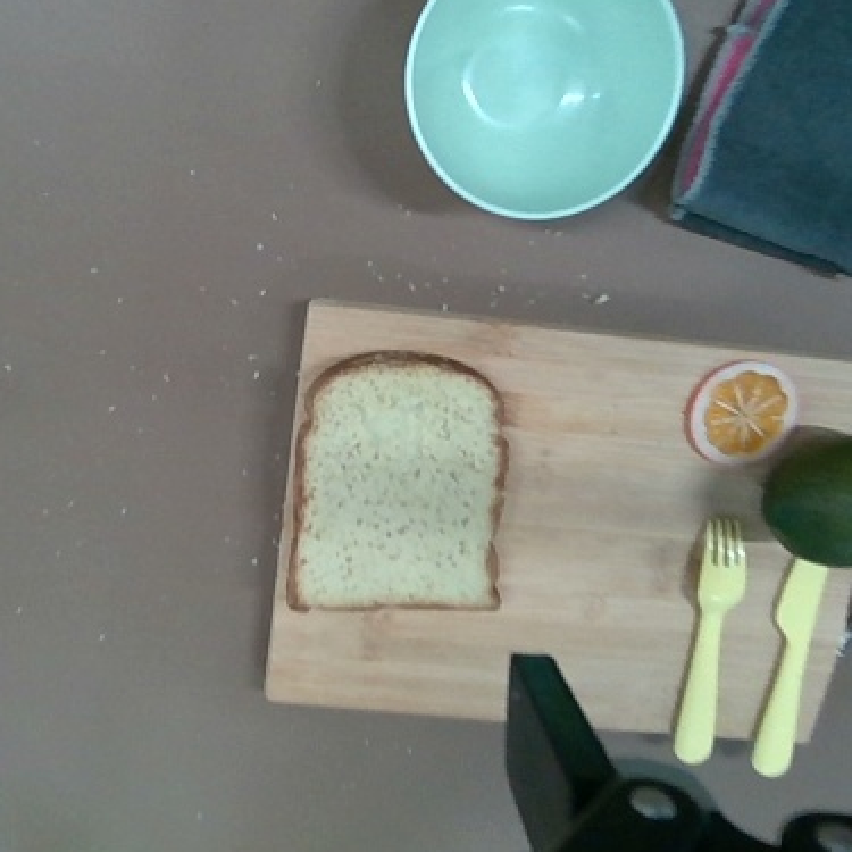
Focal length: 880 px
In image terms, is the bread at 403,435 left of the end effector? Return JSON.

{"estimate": false}

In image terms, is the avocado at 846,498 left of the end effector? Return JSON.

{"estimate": false}

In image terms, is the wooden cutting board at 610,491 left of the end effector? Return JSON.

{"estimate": false}

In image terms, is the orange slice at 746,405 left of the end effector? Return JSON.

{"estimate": false}

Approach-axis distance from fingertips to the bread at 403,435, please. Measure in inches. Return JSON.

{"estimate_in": 11.2}

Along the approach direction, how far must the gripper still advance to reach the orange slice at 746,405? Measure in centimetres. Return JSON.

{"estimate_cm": 29.2}

